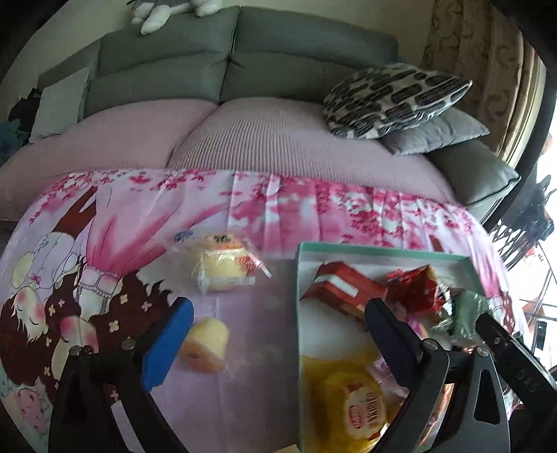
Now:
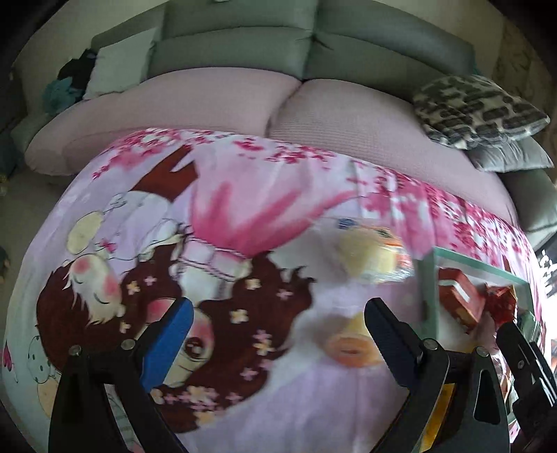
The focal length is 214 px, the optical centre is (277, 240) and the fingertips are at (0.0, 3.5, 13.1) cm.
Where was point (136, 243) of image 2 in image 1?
[53, 274]
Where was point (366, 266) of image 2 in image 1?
[200, 274]
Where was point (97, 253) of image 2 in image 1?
[30, 285]
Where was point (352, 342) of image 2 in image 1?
[188, 346]
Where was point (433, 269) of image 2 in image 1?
[298, 266]
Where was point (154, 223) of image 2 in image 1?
[63, 257]
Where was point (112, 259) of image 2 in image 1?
[39, 288]
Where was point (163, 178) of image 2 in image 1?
[73, 218]
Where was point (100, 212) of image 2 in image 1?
[32, 252]
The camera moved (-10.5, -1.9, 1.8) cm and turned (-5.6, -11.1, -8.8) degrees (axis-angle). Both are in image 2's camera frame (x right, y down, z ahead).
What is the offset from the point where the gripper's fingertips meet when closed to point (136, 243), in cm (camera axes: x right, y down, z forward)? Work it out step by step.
Same point in image 1: (53, 274)
Lens distortion: large, but it has little effect on this depth
Corrected for the turn = (53, 274) rotated by (5.6, 11.1, 8.8) degrees = (126, 223)
Disparity in y = 223 - 243 = -20 px
Pixels from centre = 223 - 240 = -17 px
Depth = (focal length × move down - pixels from centre × move ahead) / disparity = (214 × (-1.9) - (-17) × 1.8) / (-20) = (-406.6 - (-30.6)) / (-20) = -376 / (-20) = 18.8 cm
Right of the camera ≈ -14.6 cm
Down from the camera ≈ 0.3 cm
Offset = (right, down, depth) - fingertips = (-14.6, 0.3, 18.8) - (0.0, 3.5, 13.1) = (-14.6, -3.2, 5.7) cm
If I closed now, would that point be between the fingertips? no
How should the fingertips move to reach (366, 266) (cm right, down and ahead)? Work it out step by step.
Same point in image 1: (200, 274)
Lens distortion: too large to triangulate
Depth by eye ≈ 15.6 cm
Right of the camera ≈ 6.9 cm
Down from the camera ≈ 2.1 cm
Offset = (right, down, depth) - fingertips = (6.9, 2.1, 15.6) - (0.0, 3.5, 13.1) = (6.9, -1.4, 2.5) cm
If I closed now, would that point be between the fingertips? no
